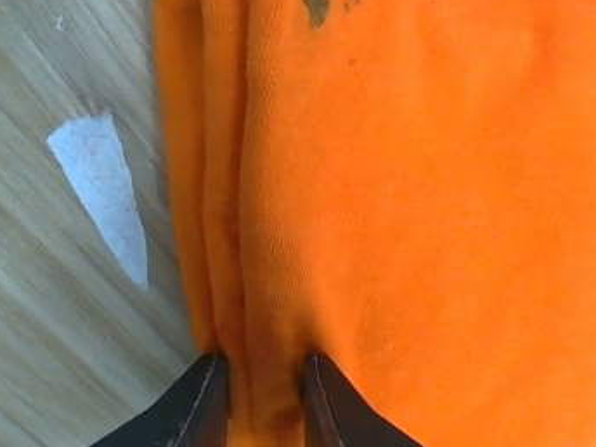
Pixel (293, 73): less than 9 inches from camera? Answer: Yes
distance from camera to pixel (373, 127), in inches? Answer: 5.3 inches.
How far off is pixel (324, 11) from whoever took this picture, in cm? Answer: Pixel (324, 11) sits about 12.1 centimetres away.
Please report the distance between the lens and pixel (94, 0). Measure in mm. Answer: Somewhere near 117 millimetres.
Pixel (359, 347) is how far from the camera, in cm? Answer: Its depth is about 14.8 centimetres.
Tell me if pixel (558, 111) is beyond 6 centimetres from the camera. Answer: Yes
